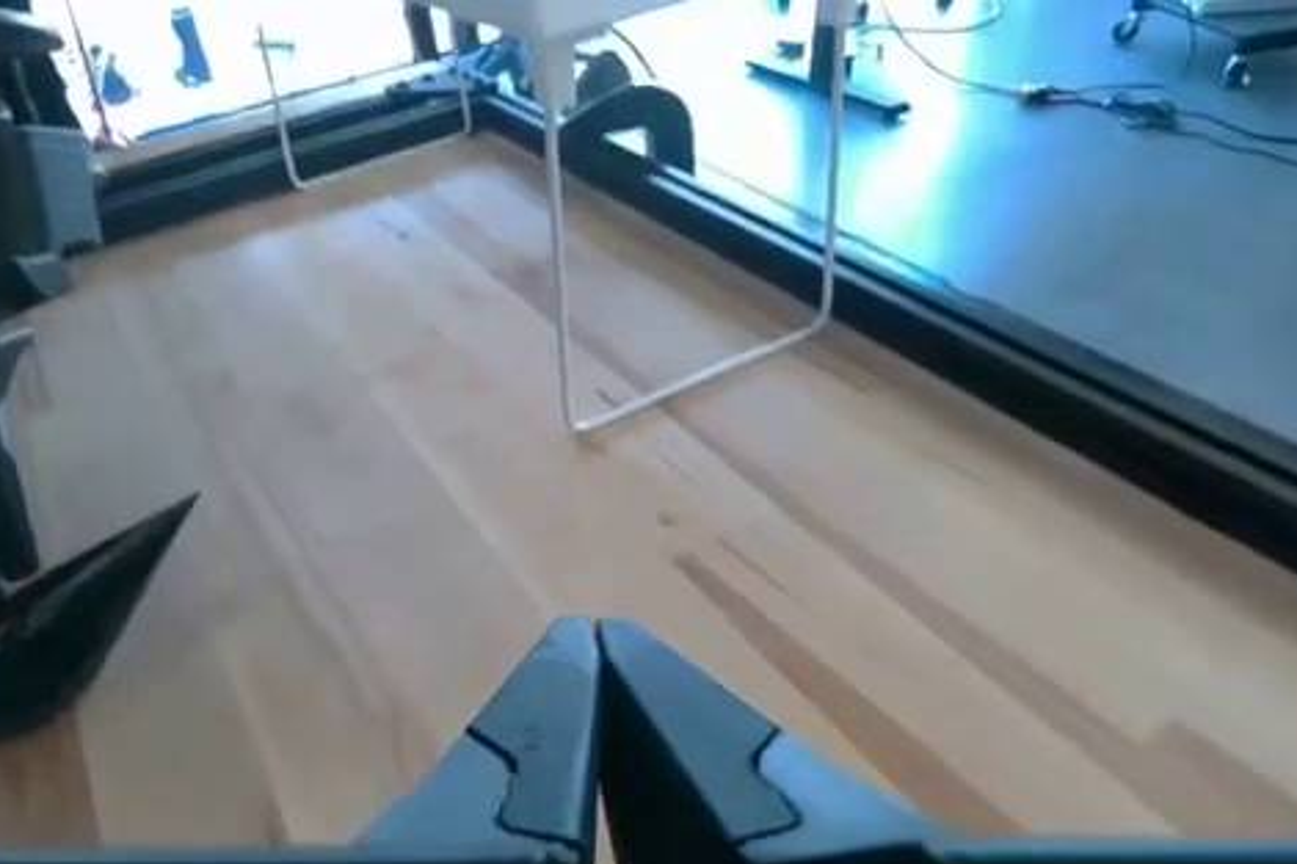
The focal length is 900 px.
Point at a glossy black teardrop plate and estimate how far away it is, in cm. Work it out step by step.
Location: (26, 661)
Opposite edges: (40, 578), (100, 664)
Apparent size = √((100 - 40)² + (664 - 578)²) = 105 px
Actual size ≈ 3.2 cm
Distance = focal length × actual size / apparent size = 900 × 3.2 / 105 = 27.4 cm
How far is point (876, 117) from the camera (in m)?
2.836
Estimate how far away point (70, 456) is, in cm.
36.5
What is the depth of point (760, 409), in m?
0.338
